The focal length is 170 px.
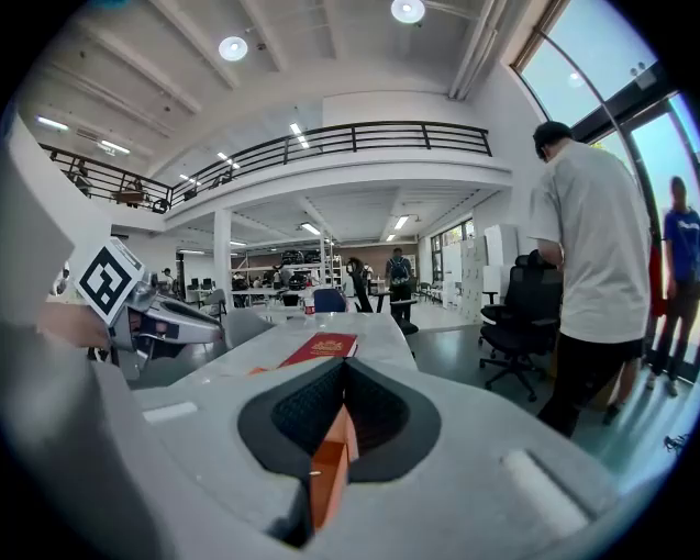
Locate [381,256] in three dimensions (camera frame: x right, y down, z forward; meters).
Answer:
(1.011, -0.750, 5.185)

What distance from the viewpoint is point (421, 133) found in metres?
2.198

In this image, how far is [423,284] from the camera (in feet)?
16.664

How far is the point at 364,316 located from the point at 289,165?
8.399 feet

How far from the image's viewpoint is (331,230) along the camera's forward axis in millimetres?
4861

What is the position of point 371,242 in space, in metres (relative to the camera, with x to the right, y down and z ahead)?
(0.698, -1.205, 5.171)

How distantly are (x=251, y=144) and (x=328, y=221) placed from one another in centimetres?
363.4

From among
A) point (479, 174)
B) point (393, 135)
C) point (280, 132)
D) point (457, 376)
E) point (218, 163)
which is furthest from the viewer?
point (280, 132)

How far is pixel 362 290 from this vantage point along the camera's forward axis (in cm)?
148.9

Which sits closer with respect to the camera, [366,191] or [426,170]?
[426,170]

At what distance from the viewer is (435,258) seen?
16.056 ft

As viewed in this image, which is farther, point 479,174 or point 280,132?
point 280,132

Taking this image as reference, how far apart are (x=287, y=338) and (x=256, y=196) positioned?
2.681 metres

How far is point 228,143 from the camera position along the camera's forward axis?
3.493m

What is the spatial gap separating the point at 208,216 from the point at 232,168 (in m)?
1.128

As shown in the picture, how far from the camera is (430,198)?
3.245m

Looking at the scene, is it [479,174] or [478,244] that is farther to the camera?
[478,244]

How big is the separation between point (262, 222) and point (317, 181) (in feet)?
9.724

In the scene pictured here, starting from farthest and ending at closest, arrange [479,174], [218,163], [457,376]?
[218,163] → [479,174] → [457,376]

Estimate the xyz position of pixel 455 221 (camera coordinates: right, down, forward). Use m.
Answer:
(2.827, -1.566, 3.886)

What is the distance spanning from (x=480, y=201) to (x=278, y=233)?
5.694 metres

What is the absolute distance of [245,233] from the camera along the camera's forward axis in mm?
4911

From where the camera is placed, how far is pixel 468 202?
3.037m
